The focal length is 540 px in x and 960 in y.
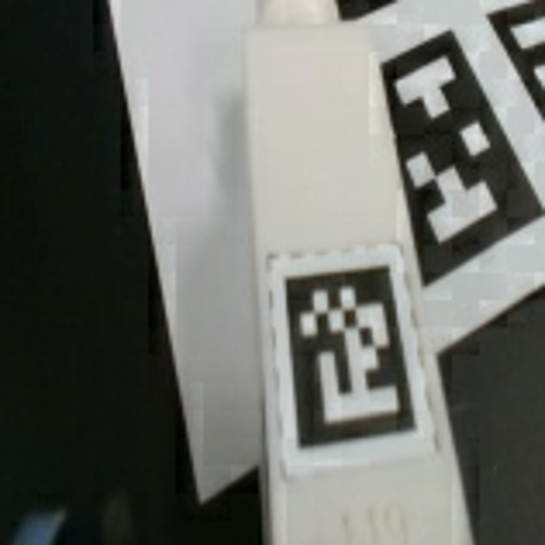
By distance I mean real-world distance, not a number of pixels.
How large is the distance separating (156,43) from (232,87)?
0.99 inches

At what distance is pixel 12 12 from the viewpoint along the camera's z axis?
17.1cm

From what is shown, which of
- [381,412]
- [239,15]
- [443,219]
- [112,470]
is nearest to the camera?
[381,412]

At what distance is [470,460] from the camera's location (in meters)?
0.119

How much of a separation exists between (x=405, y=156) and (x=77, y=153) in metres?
0.089

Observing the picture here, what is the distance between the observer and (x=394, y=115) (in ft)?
0.519

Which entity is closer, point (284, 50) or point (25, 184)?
point (284, 50)

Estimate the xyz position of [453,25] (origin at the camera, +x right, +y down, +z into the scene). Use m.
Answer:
(0.059, -0.045, 0.174)

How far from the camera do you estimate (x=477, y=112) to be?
0.523 feet

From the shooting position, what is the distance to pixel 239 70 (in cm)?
16.4

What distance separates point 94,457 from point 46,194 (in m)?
0.046

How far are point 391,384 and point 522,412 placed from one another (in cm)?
5.1

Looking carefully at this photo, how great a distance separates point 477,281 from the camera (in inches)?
5.37

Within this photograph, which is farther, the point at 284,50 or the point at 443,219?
the point at 443,219

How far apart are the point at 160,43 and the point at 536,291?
4.49 inches

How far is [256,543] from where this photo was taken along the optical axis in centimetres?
11.2

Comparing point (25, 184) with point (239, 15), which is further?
point (239, 15)

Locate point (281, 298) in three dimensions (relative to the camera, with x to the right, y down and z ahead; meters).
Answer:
(0.002, 0.003, 0.097)

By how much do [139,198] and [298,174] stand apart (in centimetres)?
5.4

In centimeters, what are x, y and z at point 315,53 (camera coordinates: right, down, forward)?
(1.0, -2.7, 12.1)

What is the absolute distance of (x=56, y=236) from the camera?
140 millimetres

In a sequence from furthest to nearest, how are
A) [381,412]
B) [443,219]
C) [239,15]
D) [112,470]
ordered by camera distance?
[239,15], [443,219], [112,470], [381,412]

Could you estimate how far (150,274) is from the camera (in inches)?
5.34
